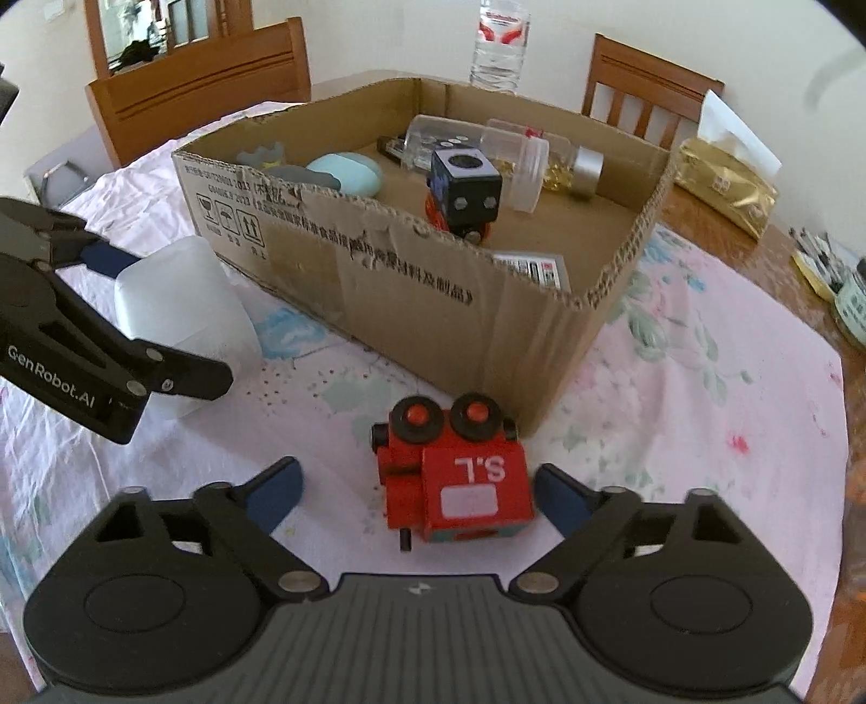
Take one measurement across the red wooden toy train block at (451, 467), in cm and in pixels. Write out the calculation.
Actual size ≈ 5.0 cm
Opposite edges: (379, 478), (524, 456)
Size in the image = √((524 − 379)² + (478 − 456)²) = 147 px
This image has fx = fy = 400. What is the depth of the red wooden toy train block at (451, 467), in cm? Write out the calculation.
Depth = focal length × actual size ÷ size in the image = 400 × 5.0 ÷ 147 = 13.6 cm
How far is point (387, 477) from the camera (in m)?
0.133
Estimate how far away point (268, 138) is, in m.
0.234
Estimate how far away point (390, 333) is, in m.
0.163
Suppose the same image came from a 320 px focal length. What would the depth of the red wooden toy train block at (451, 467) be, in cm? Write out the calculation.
Depth = focal length × actual size ÷ size in the image = 320 × 5.0 ÷ 147 = 10.9 cm
